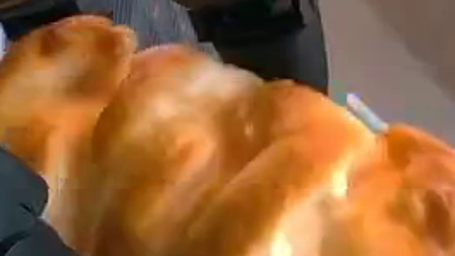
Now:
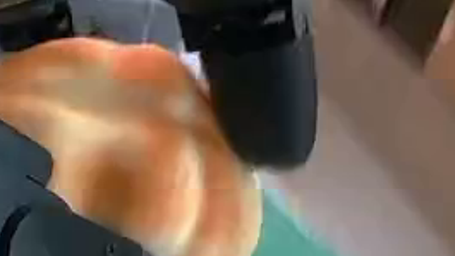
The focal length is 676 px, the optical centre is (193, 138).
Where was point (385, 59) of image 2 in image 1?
out of view
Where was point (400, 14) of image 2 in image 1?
out of view
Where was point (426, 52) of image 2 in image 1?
out of view
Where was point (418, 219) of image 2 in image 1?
out of view
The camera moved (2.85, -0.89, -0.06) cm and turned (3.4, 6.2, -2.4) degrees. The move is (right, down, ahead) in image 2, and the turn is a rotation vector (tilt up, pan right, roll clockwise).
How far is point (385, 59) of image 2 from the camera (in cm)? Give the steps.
In image 1: out of view, so can't triangulate
Estimated depth ~ 274.3 cm
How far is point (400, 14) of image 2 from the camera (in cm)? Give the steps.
In image 1: out of view, so can't triangulate
Estimated depth ~ 276.4 cm
